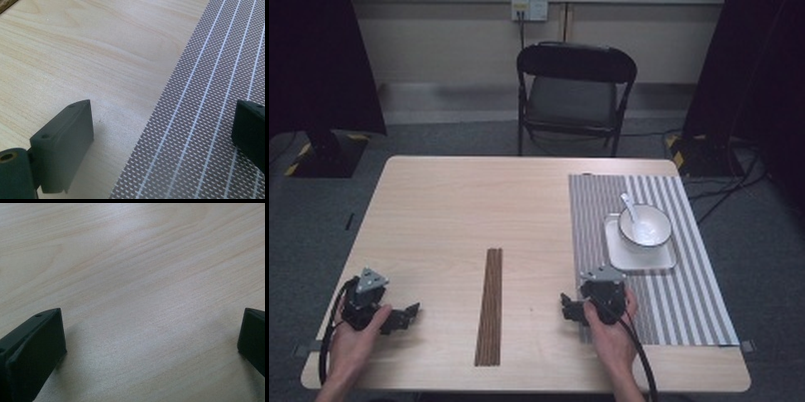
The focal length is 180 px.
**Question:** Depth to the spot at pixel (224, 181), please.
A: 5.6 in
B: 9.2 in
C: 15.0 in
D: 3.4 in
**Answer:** D

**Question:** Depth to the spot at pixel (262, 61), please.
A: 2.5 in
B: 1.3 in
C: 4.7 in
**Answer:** C

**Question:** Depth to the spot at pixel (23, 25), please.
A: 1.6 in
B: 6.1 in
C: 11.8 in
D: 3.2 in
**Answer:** B

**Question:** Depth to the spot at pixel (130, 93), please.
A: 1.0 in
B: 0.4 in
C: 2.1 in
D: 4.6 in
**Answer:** D

